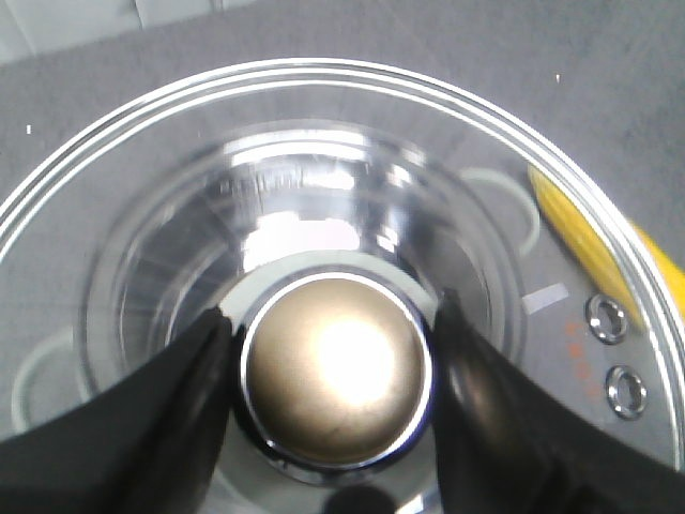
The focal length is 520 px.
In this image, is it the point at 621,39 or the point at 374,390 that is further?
the point at 621,39

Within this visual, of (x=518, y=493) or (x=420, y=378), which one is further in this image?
(x=420, y=378)

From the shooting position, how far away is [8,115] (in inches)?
20.59

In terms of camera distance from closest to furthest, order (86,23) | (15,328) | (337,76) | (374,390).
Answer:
(374,390) < (337,76) < (15,328) < (86,23)

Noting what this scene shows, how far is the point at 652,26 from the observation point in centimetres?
64.5

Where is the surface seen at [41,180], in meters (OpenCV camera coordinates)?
(-0.096, -0.017, 0.169)

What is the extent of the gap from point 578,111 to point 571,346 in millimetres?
269

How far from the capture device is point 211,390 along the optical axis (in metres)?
0.097

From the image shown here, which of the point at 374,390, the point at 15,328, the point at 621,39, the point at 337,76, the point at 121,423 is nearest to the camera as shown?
the point at 121,423

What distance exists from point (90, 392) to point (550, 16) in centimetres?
63.8

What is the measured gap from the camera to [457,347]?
0.341 feet

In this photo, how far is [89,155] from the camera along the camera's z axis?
0.174m

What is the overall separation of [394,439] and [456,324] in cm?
2.6

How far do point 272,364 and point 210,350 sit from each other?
0.014 metres

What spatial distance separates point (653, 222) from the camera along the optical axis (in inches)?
18.96

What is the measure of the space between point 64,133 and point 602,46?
0.595 metres

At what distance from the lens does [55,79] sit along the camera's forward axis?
0.554 meters

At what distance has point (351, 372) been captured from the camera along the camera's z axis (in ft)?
0.351

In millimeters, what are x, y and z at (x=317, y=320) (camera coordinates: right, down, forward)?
(-6, 19, 111)

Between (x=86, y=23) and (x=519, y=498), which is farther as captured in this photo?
(x=86, y=23)

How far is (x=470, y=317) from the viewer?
1.104ft

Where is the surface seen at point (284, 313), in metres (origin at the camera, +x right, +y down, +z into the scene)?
(-0.013, 0.017, 0.112)
